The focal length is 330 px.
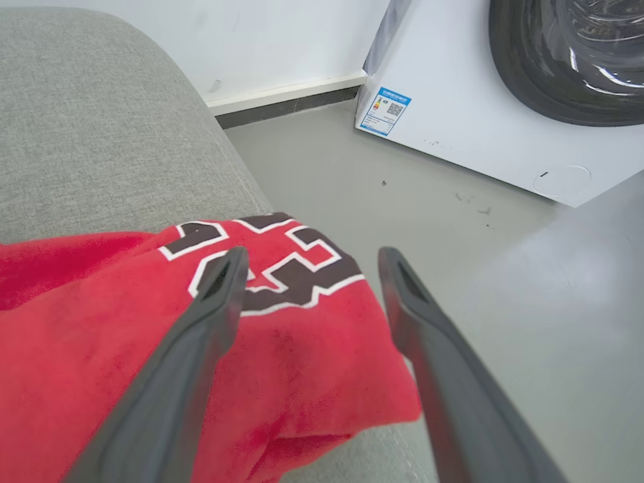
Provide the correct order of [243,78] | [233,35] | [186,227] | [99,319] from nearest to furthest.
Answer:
[99,319] < [186,227] < [233,35] < [243,78]

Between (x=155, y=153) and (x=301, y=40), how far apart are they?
0.543 meters

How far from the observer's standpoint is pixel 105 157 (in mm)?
184

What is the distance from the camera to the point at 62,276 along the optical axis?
13.0 cm

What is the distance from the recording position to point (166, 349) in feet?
0.227

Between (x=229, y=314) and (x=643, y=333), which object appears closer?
(x=229, y=314)

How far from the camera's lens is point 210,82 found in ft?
1.887

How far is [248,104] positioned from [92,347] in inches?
25.60

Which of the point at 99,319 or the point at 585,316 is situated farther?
the point at 585,316

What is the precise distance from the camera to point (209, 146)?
23.0 centimetres

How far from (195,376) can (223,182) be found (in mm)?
167

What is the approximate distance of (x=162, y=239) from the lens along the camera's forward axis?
152 mm

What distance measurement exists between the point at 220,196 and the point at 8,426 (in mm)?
149

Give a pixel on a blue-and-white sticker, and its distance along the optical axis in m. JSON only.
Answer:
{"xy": [386, 111], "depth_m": 0.847}

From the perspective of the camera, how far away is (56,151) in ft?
0.569

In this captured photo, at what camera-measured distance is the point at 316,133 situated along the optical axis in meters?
0.871

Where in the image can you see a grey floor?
(551, 322)

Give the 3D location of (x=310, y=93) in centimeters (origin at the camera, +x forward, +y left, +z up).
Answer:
(75.3, 2.8, 34.3)

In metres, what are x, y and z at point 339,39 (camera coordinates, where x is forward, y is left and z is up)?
(0.681, -0.037, 0.425)
